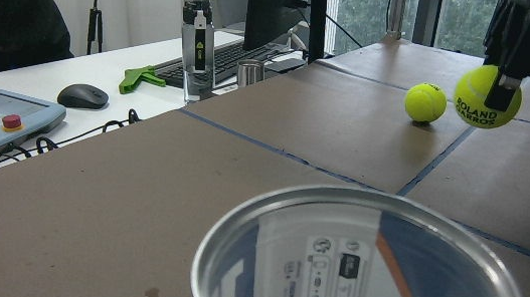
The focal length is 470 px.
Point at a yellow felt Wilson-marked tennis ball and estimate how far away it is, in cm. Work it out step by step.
Position in the image: (425, 100)
Endpoints: (404, 102), (446, 102)
Span in the image = 446 - 404 = 42 px
Real span ≈ 6.5 cm
Depth = focal length · real span / span in the image = 470 · 6.5 / 42 = 72.7 cm
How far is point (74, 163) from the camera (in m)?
0.59
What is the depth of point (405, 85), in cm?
97.1
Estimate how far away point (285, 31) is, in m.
1.18
